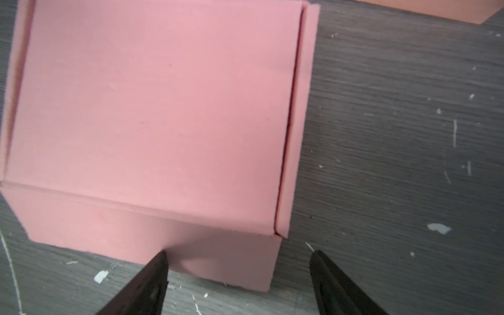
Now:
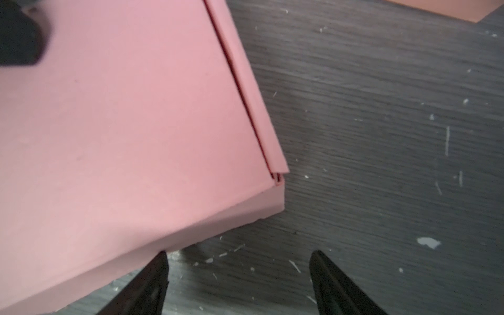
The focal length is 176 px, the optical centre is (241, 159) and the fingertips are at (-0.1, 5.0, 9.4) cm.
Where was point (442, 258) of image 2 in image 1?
[453, 244]
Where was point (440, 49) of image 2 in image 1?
[445, 49]
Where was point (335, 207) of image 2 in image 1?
[347, 194]
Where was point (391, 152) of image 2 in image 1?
[400, 144]
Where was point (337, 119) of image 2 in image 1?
[348, 114]
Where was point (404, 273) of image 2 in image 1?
[416, 257]
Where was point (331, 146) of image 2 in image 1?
[343, 139]
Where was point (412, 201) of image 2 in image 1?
[422, 189]
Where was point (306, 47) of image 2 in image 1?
[319, 51]
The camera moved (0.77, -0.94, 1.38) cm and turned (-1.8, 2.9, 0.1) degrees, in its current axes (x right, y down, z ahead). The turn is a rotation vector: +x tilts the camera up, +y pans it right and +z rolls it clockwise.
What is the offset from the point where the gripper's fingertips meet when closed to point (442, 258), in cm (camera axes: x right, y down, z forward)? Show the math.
In image 1: (453, 244)
Lens distortion: small
With the camera's turn undone = (453, 244) rotated by (1.8, -2.9, -0.1) degrees = (430, 232)
Parallax in y = 232 - 258 = -26 px
Pixels from centre = 232 - 159 = 73 px
Depth = (focal length · move down - pixels from centre · move ahead) / parallax = (176 · (-0.94) - 73 · 1.38) / (-26) = (-165.44 - 100.74) / (-26) = -266.18 / (-26) = 10.2 cm
Right of the camera ≈ 11.7 cm
Down from the camera ≈ 5.4 cm
Offset = (right, down, depth) - fingertips = (11.7, 5.4, 10.2) - (-0.1, 5.0, 9.4) = (11.8, 0.4, 0.8) cm
Would the fingertips close on that exact spot? no
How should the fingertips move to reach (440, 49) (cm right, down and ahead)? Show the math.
In image 1: (445, 49)
Lens distortion: small
With the camera's turn undone = (445, 49) rotated by (1.8, -2.9, -0.1) degrees = (429, 47)
Parallax in x = 429 - 440 = -11 px
Pixels from centre = 429 - 241 = 188 px
Depth = (focal length · move right - pixels from centre · move ahead) / parallax = (176 · 0.77 - 188 · 1.38) / (-11) = (135.52 - 259.44) / (-11) = -123.92 / (-11) = 11.3 cm
Right of the camera ≈ 12.8 cm
Down from the camera ≈ -6.6 cm
Offset = (right, down, depth) - fingertips = (12.8, -6.6, 11.3) - (-0.1, 5.0, 9.4) = (12.9, -11.6, 1.9) cm
Would the fingertips close on that exact spot? no
